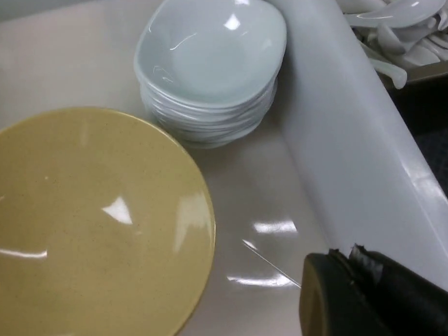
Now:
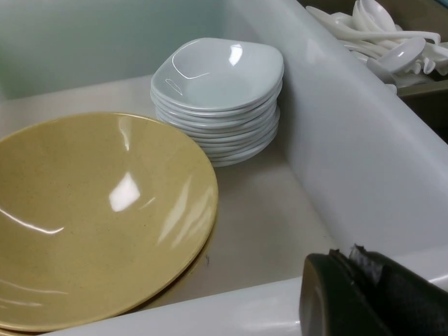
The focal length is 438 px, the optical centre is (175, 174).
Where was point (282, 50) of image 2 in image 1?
[285, 15]
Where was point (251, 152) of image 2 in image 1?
[244, 133]
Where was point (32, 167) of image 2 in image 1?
[12, 172]
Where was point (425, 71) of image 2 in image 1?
[440, 27]
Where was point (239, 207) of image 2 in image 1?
[229, 187]
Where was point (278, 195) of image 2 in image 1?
[269, 172]
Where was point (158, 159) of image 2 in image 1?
[148, 162]
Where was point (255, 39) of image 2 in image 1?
out of view
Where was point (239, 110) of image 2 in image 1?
[235, 108]
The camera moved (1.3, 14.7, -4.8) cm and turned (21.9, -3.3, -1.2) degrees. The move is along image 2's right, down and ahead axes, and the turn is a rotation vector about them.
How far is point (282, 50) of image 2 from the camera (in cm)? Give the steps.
Same point in image 1: (285, 15)
Lens distortion: small
Without the rotation = (285, 15) rotated by (-21.9, 3.3, 1.2) degrees = (307, 190)
Parallax in y = 190 - 50 = 140 px
Pixels from centre = 190 - 174 = 16 px
Depth = (focal length * move down - pixels from centre * move ahead) / parallax = (438 * 14.7 - 16 * (-4.8)) / 140 = (6438.6 - (-76.8)) / 140 = 6515.4 / 140 = 46.5 cm
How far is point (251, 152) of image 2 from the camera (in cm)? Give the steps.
Same point in image 1: (244, 133)
Lens distortion: small
Without the rotation = (244, 133) rotated by (-21.9, 3.3, 1.2) degrees = (273, 307)
Parallax in y = 307 - 152 = 155 px
Pixels from centre = 307 - 174 = 133 px
Depth = (focal length * move down - pixels from centre * move ahead) / parallax = (438 * 14.7 - 133 * (-4.8)) / 155 = (6438.6 - (-638.4)) / 155 = 7077 / 155 = 45.7 cm
